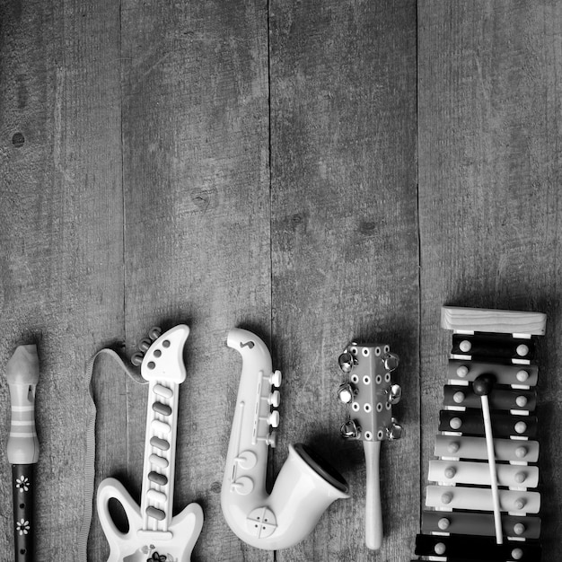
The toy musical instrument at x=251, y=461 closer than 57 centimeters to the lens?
no
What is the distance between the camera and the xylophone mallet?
95 centimeters
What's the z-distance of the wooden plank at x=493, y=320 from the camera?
96 centimeters
